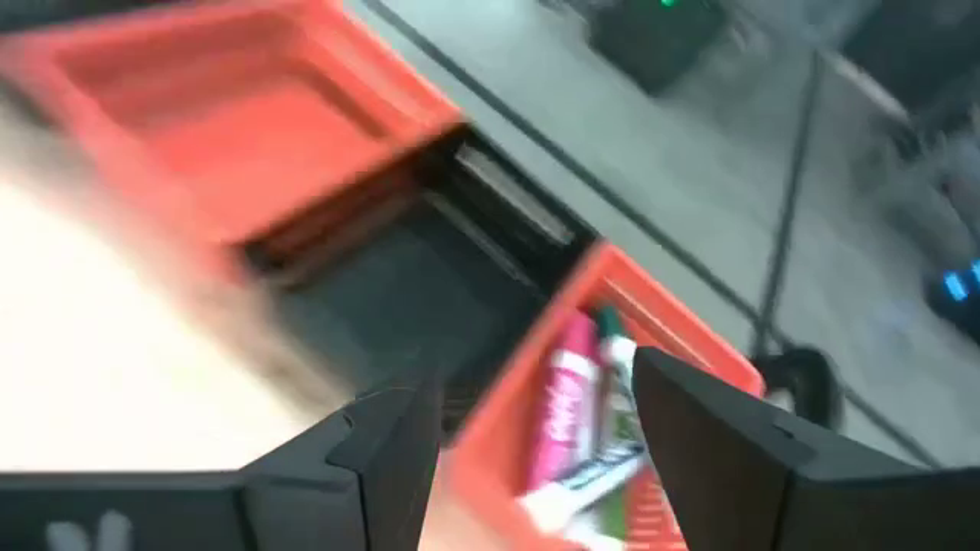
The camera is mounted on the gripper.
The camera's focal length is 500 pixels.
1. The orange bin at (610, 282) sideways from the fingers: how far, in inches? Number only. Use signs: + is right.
2.2
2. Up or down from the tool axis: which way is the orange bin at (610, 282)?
down
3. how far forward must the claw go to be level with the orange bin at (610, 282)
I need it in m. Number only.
0.164
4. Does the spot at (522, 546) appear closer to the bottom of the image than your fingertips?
yes
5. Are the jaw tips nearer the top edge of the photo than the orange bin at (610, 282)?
no
